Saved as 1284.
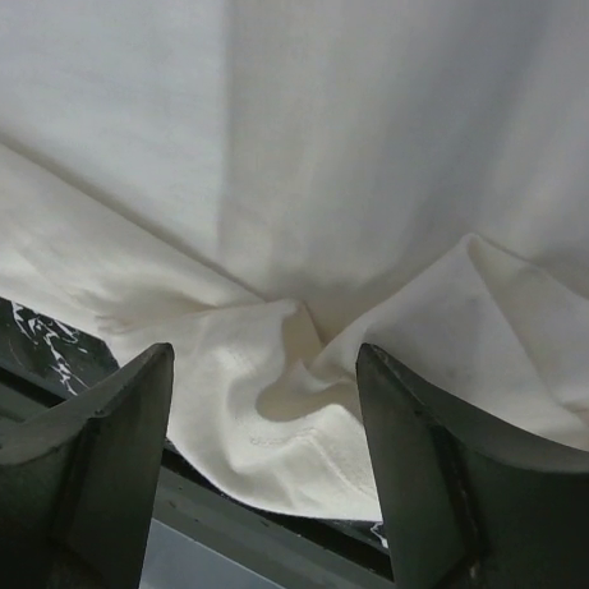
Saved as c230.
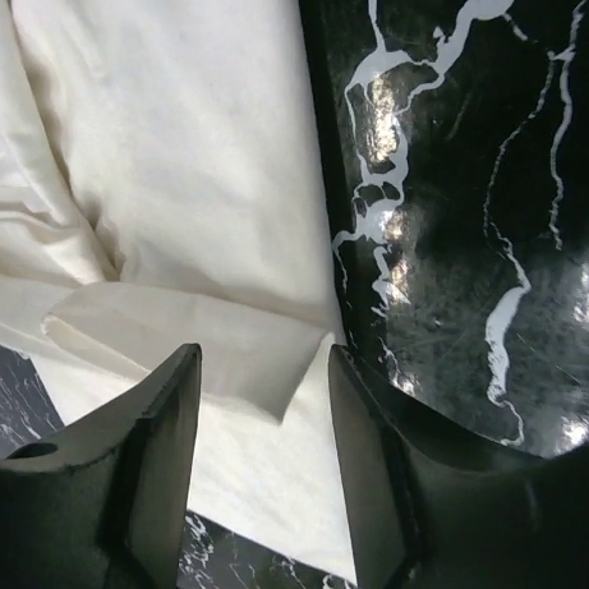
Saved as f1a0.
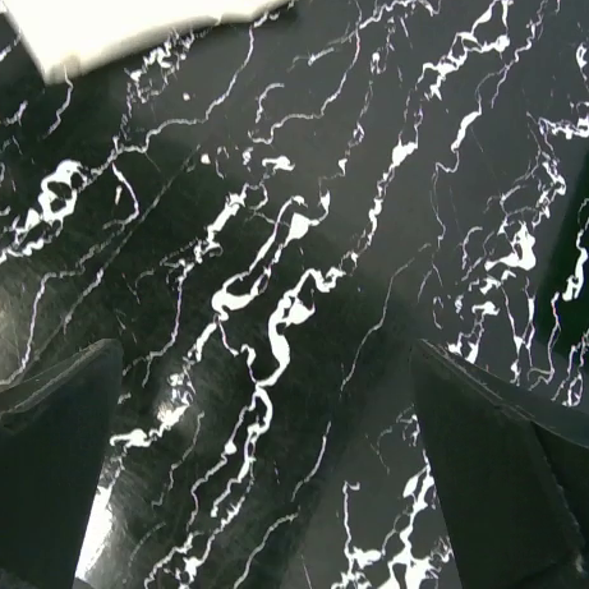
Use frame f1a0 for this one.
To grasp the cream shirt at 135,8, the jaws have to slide left.
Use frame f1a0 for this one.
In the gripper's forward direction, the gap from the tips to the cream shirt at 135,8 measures 10.9 inches.
